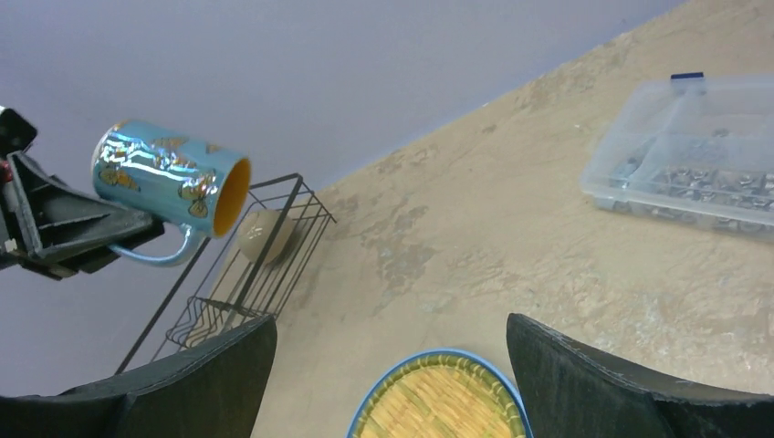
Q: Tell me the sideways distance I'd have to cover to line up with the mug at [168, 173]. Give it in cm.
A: 18.7cm left
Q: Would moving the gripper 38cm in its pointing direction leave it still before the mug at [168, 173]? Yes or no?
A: no
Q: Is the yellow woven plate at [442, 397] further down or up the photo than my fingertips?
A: down
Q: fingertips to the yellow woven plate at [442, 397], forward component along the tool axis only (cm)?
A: 7.7cm
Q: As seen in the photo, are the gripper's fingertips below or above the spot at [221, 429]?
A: above
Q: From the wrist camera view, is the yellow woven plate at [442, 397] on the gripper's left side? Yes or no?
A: no
